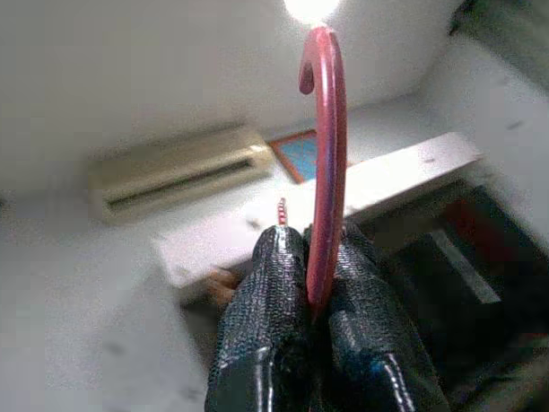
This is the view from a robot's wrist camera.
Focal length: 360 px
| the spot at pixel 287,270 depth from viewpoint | 6.7 centimetres |
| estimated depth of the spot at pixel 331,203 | 6.6 centimetres |
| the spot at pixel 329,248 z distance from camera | 6.5 centimetres |
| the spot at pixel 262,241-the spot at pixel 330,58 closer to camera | the spot at pixel 330,58 |
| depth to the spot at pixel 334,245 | 6.5 centimetres |
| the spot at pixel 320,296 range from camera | 6.4 centimetres |
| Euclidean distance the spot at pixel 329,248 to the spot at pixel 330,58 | 3.5 centimetres |
